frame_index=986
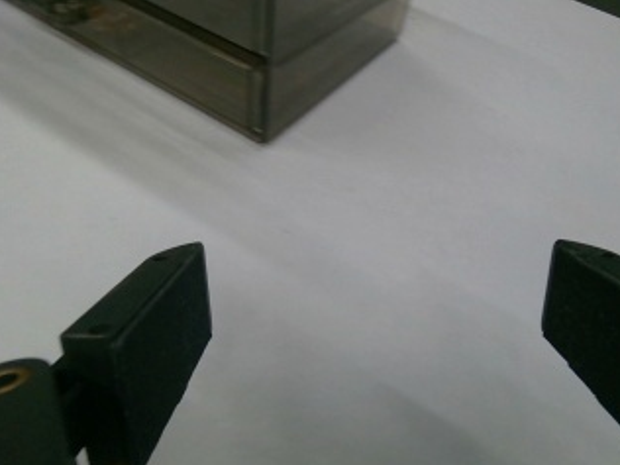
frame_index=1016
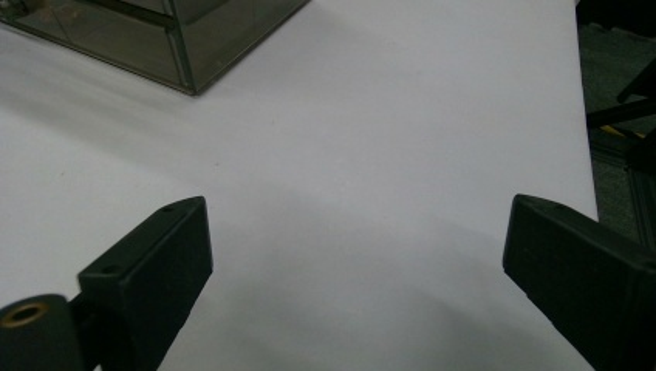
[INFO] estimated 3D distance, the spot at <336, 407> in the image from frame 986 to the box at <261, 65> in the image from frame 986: 11.7 cm
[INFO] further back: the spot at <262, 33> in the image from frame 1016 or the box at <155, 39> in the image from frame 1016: The spot at <262, 33> in the image from frame 1016
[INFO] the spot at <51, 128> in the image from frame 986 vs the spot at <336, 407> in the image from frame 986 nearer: The spot at <336, 407> in the image from frame 986
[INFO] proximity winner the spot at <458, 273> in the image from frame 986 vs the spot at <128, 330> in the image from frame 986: The spot at <128, 330> in the image from frame 986
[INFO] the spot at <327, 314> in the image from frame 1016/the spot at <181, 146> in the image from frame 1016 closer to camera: The spot at <327, 314> in the image from frame 1016
